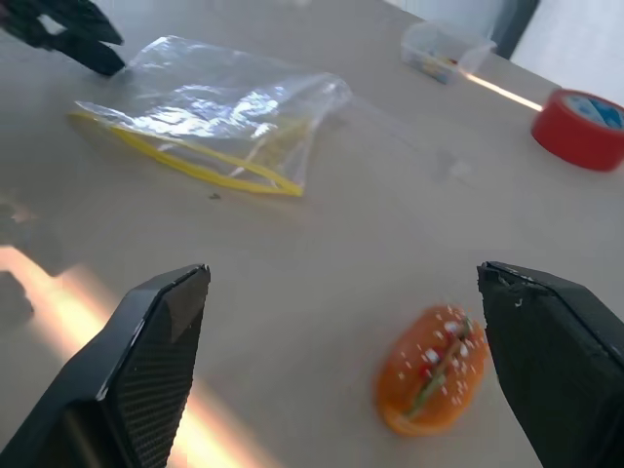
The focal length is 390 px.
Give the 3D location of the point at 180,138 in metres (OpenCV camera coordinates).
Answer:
(-0.105, -0.080, 0.323)

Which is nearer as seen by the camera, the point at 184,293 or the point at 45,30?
the point at 184,293

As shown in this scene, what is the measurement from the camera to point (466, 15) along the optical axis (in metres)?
0.882

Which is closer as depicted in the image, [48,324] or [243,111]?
[48,324]

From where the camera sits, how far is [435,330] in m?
0.202

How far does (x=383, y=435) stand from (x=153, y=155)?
254mm

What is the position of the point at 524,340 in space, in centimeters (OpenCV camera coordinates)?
(4.4, 2.2, 7.7)

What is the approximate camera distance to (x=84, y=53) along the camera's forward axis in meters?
0.354

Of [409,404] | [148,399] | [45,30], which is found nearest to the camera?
[148,399]

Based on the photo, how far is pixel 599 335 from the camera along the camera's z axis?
0.061 meters

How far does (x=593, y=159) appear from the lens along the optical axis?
43.0 cm

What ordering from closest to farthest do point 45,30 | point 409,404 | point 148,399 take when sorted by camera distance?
point 148,399, point 409,404, point 45,30

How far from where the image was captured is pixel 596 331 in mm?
62

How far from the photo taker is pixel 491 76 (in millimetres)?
577

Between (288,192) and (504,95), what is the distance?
416mm

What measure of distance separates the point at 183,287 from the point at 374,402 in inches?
6.21

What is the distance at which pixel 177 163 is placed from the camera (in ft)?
0.979

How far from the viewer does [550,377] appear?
0.068 metres

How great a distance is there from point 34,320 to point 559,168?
501 mm

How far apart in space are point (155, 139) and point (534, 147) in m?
0.420

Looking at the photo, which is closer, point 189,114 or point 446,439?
point 446,439

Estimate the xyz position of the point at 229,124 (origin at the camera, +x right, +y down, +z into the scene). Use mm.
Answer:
(-69, -100, 349)

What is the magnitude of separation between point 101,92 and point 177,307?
1.156 feet
